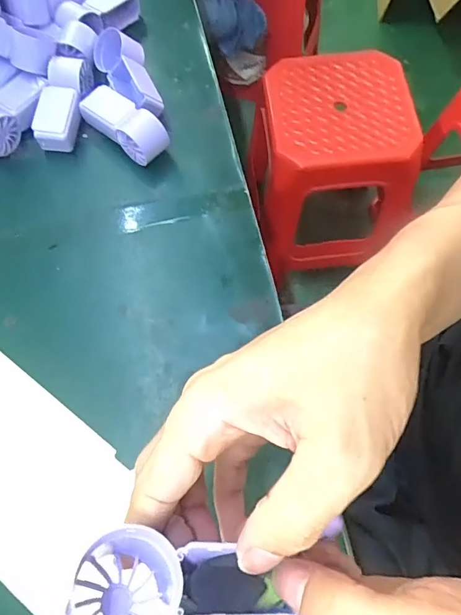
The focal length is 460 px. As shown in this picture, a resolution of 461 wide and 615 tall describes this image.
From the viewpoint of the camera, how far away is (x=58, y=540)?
0.32m

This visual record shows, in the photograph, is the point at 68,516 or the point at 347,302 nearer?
the point at 347,302

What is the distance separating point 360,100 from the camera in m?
0.89

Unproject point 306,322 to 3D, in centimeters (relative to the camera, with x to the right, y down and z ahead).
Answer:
(3.0, 0.6, 18.4)

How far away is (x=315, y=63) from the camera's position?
931 mm

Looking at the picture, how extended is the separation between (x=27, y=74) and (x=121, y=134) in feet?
0.41

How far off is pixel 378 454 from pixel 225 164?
33.3cm

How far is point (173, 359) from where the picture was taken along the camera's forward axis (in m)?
0.36

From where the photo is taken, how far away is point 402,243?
0.688ft

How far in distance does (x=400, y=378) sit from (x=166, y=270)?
26.0 centimetres

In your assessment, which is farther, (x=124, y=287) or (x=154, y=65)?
(x=154, y=65)

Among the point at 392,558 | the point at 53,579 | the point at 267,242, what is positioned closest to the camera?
the point at 53,579

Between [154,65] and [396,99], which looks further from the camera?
[396,99]

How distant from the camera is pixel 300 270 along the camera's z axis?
1.14 metres

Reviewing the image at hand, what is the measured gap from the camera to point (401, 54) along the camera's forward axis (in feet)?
5.41

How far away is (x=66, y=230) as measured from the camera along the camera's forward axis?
40.9 centimetres

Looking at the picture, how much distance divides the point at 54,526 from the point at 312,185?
0.72 metres

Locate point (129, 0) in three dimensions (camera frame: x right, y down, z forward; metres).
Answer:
(-0.110, -0.336, 0.501)

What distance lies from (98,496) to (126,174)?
11.06 inches

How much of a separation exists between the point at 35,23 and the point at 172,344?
0.36 m

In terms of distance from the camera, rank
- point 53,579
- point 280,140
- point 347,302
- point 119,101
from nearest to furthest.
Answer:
point 347,302 → point 53,579 → point 119,101 → point 280,140

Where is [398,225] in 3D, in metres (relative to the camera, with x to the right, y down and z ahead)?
(0.345, -0.167, 0.940)

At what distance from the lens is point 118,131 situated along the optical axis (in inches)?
16.09
